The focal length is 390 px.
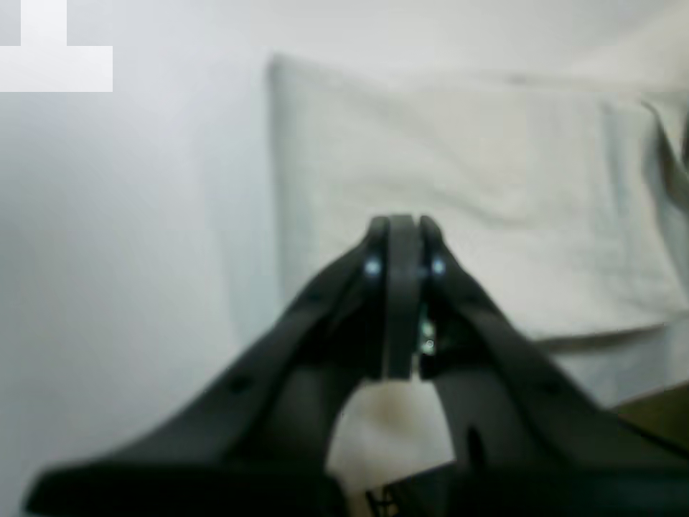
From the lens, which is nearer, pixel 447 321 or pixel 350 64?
pixel 447 321

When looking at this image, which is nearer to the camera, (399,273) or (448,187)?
(399,273)

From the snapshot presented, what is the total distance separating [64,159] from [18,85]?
31 mm

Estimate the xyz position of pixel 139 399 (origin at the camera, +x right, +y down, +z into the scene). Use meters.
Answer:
(-0.093, 0.065, 0.191)

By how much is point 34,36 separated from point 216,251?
10.9 cm

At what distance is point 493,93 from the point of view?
0.617 feet

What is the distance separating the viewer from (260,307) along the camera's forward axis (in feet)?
0.658

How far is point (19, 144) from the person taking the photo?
0.174m

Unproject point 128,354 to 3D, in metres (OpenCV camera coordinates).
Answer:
(-0.096, 0.043, 0.189)

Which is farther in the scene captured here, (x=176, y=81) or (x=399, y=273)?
(x=176, y=81)

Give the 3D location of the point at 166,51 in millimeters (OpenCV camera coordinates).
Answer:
(-77, -91, 183)

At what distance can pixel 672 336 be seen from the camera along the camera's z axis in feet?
0.944

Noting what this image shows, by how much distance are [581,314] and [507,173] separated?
0.088 m

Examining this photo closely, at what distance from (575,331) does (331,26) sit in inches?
8.07

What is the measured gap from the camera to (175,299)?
0.629ft

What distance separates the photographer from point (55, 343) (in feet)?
0.596

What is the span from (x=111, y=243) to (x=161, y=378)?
0.065 meters

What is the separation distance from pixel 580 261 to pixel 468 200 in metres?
0.074

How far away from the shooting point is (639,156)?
7.72 inches

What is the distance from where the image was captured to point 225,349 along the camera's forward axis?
198 millimetres

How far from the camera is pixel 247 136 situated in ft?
0.633
